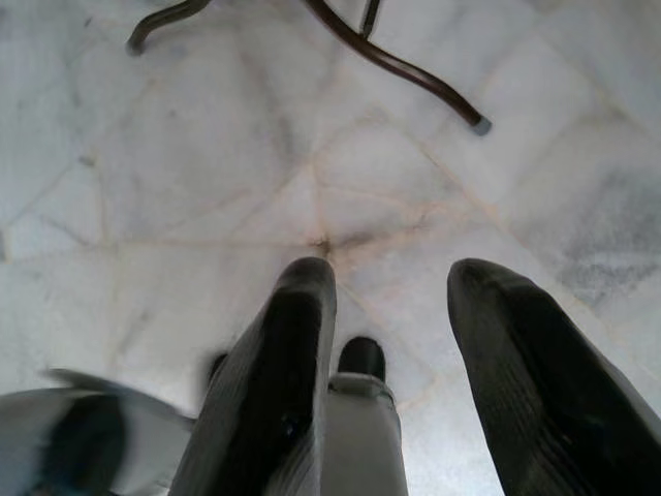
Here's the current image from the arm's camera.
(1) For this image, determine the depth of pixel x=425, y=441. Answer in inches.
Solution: 24.3 inches.
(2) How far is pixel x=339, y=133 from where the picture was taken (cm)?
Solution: 68.8 centimetres, roughly.
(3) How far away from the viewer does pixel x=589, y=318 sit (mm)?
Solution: Approximately 609 millimetres.
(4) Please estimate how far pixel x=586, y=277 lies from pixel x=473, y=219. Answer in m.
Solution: About 0.184 metres, straight-line.
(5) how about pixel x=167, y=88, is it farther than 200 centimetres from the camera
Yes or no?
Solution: No.
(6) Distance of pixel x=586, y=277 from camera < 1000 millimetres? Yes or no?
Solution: Yes.
